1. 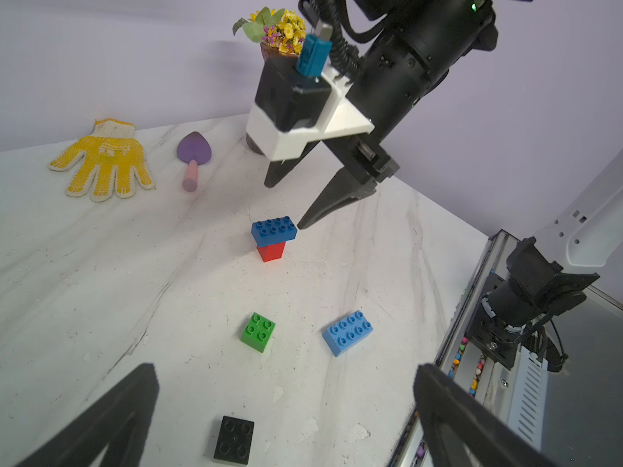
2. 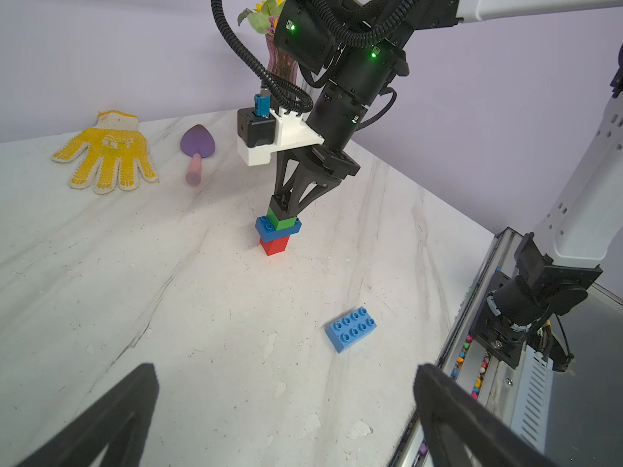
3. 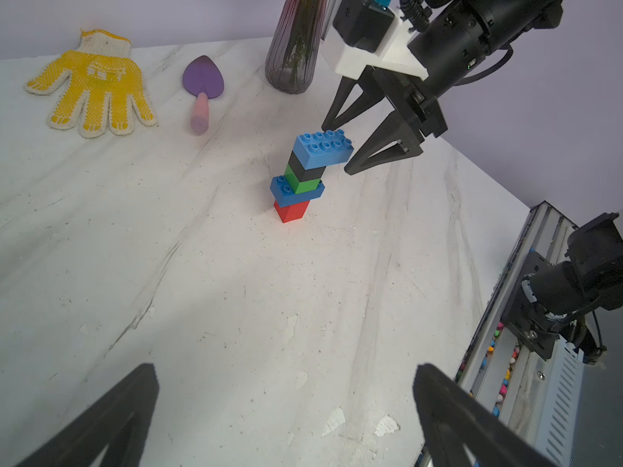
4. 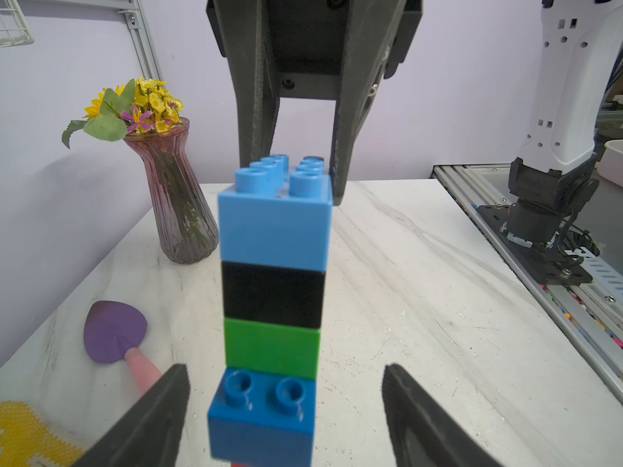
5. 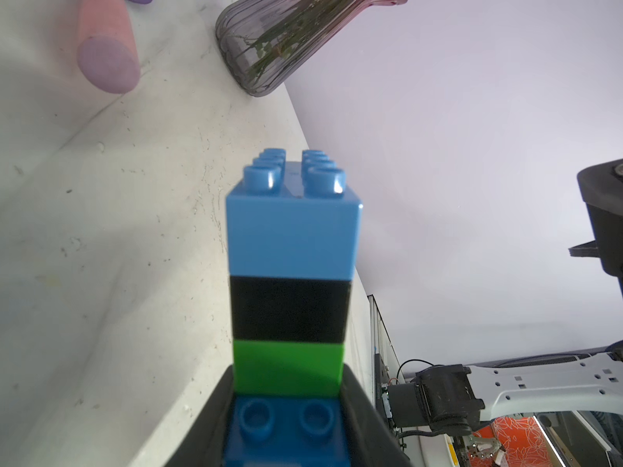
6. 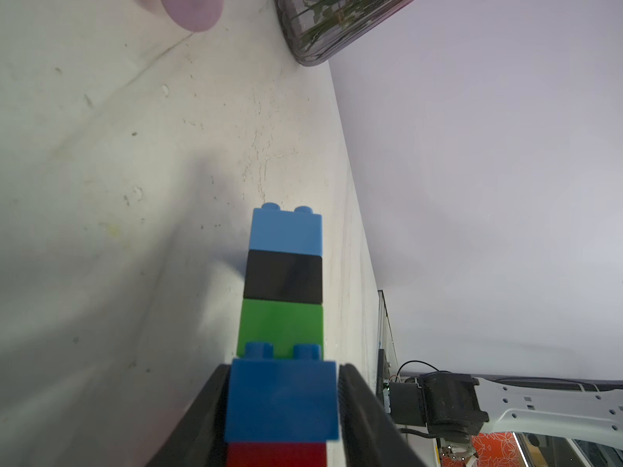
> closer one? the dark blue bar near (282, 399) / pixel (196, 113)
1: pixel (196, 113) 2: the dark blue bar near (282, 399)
2
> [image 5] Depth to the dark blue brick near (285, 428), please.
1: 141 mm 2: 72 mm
2
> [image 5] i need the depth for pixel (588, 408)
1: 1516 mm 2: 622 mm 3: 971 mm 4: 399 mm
4
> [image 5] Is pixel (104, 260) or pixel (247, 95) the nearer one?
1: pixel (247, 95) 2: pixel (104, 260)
2
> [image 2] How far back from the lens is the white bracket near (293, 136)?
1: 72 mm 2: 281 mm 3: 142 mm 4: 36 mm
2
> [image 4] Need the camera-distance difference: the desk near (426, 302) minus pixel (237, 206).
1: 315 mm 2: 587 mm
1
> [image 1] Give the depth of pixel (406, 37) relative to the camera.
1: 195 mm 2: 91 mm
1
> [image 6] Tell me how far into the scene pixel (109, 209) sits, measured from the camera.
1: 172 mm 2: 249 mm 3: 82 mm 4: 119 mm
3
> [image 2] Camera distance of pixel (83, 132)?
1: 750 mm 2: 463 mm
2
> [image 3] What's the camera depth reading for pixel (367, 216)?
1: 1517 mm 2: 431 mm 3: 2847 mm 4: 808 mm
2
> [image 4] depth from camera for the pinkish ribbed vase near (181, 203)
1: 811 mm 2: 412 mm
2
